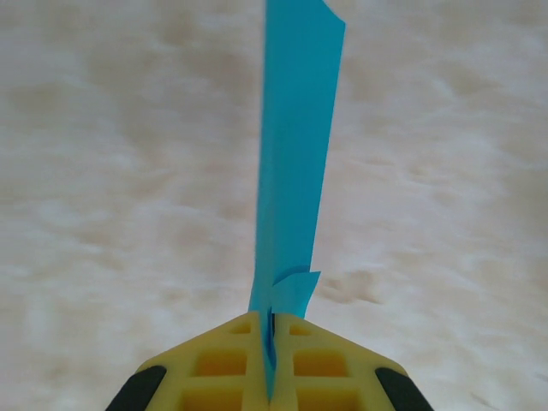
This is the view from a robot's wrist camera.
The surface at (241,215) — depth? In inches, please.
That's 11.2 in.
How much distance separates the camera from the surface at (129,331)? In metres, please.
Depth: 0.281 m.
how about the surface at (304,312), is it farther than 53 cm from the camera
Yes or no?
no
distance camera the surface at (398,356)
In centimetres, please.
It's roughly 26.4 cm from the lens.
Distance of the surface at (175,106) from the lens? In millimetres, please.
Looks like 300 mm.
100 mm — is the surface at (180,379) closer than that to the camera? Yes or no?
yes
